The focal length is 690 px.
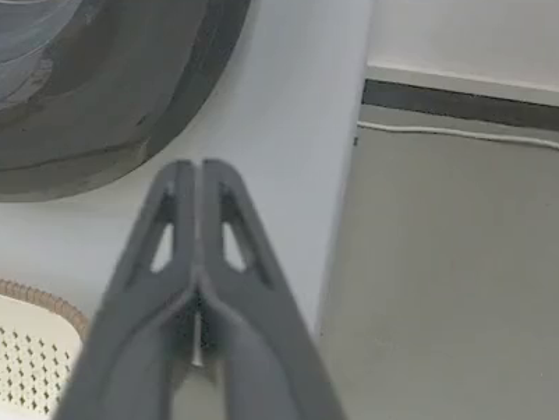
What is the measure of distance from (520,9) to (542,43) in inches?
2.30

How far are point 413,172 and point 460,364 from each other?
0.301m

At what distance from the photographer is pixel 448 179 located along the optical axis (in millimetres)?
937

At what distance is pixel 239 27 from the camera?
37.8 cm

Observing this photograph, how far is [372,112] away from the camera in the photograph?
3.387 feet

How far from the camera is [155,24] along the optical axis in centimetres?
37.6

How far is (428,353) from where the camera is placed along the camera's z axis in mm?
732

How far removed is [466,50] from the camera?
0.966 metres

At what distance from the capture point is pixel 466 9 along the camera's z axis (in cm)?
93.2

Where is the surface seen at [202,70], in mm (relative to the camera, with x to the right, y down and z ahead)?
(-42, -81, 391)

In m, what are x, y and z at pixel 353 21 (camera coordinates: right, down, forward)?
(0.045, -0.113, 0.415)

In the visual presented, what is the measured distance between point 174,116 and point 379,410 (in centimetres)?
39.7

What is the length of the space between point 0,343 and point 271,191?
28.5cm

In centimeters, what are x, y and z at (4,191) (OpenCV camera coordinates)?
(-20.2, -1.4, 49.0)

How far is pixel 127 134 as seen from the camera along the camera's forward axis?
0.427 m

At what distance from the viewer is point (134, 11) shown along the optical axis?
0.376 m

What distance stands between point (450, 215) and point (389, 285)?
0.487 ft

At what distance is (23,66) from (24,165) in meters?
0.072
